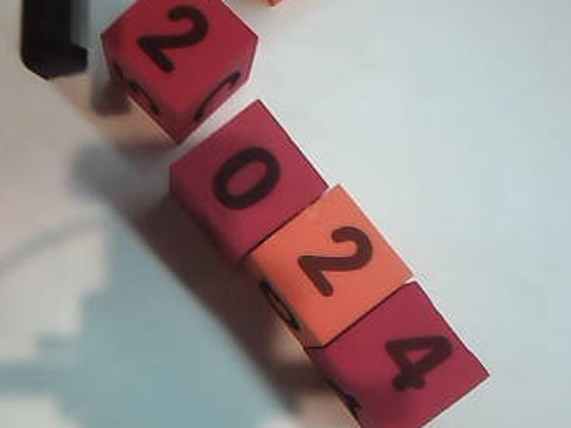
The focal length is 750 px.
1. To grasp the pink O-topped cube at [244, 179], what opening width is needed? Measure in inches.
2.1
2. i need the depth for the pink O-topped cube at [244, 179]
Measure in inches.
12.9
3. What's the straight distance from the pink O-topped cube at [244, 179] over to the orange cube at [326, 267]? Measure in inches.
2.0
